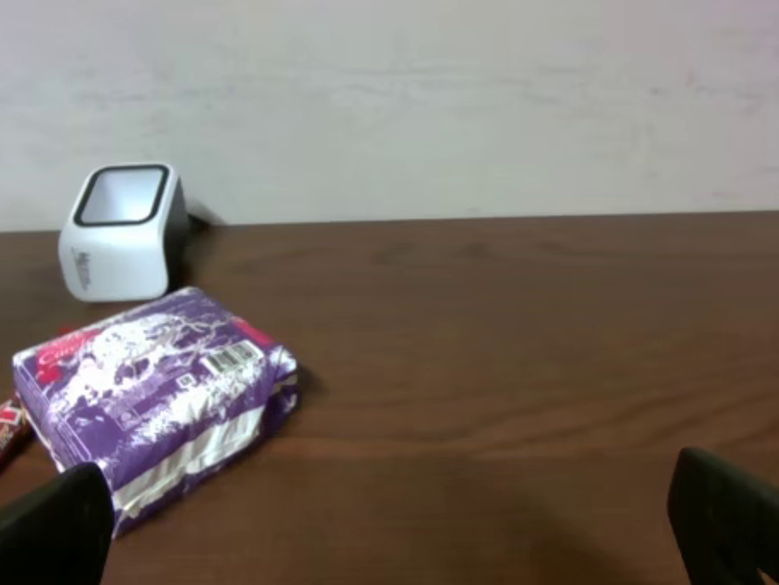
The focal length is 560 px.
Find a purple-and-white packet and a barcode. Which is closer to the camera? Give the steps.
Purple-and-white packet: at (163, 387), depth: about 28.2 cm
Barcode: at (238, 353), depth: about 31.1 cm
Comparison: 28.2 < 31.1
Answer: purple-and-white packet
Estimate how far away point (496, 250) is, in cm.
53.8
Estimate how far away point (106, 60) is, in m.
0.527
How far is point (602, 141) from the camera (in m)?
0.568
